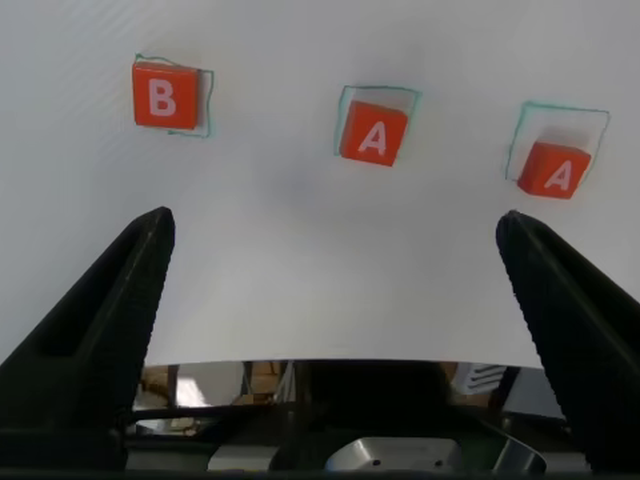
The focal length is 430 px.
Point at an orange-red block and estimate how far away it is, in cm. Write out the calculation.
Location: (166, 88)
Edges: (134, 95), (198, 95)
Apparent size = 198 − 134 = 64 px
Actual size ≈ 3.1 cm
Distance from the camera = focal length × actual size / apparent size = 430 × 3.1 / 64 = 20.8 cm
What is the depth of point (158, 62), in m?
0.220
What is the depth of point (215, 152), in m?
0.247
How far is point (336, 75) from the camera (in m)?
0.231
